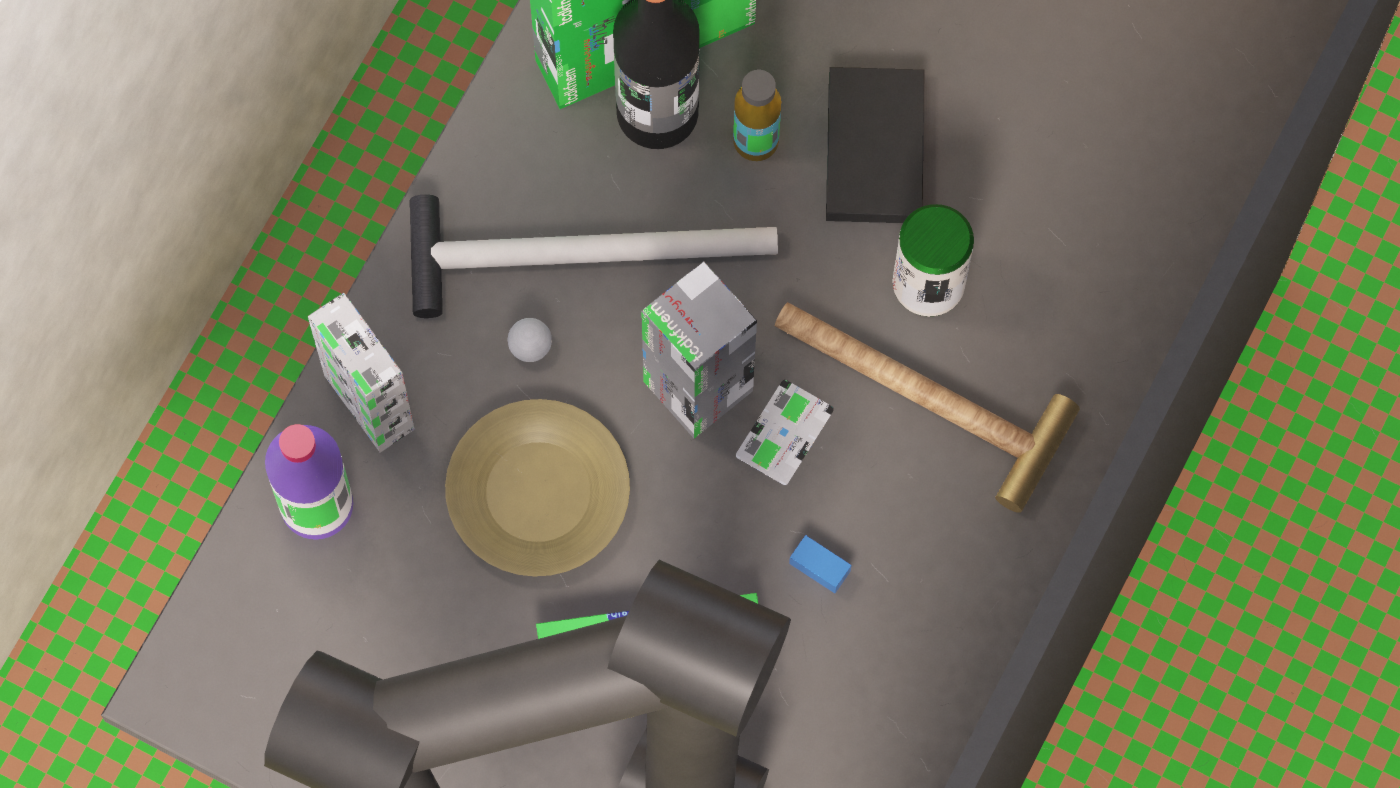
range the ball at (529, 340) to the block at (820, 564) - 0.3 meters.
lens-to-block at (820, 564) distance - 3.5 meters.
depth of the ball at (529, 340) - 3.5 meters.
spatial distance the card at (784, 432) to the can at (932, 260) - 0.2 meters.
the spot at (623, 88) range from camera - 3.5 meters.
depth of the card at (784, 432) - 3.5 meters.
